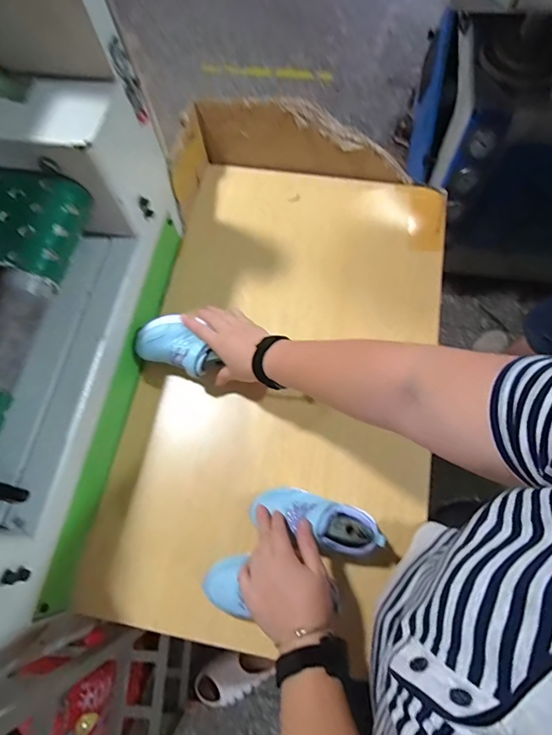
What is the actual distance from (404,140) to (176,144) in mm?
1606

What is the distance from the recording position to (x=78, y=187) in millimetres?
543

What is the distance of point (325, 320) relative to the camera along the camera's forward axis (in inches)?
28.45

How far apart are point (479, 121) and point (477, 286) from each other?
677 mm

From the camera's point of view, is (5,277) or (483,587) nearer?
(483,587)

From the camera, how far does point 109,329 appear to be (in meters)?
0.59

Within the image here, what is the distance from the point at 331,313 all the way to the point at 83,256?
1.329ft

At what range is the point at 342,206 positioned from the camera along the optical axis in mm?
787

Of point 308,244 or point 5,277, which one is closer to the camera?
point 5,277

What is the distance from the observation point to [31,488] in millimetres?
506

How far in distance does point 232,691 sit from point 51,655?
30.26 inches

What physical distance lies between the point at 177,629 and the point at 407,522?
343mm

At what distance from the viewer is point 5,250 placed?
1.614 ft

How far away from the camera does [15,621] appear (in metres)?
0.48

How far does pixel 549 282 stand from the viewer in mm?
1413

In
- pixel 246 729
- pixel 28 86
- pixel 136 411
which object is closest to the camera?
pixel 28 86

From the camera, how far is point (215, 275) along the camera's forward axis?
760mm

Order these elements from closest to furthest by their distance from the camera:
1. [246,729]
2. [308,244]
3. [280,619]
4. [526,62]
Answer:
[280,619] < [308,244] < [526,62] < [246,729]

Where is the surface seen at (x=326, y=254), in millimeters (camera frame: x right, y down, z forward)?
(92, -208, 767)

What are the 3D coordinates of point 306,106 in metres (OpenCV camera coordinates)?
(0.054, -0.462, 0.742)

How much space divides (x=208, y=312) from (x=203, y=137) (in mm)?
401

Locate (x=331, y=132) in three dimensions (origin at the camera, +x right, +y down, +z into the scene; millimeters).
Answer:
(101, -428, 761)
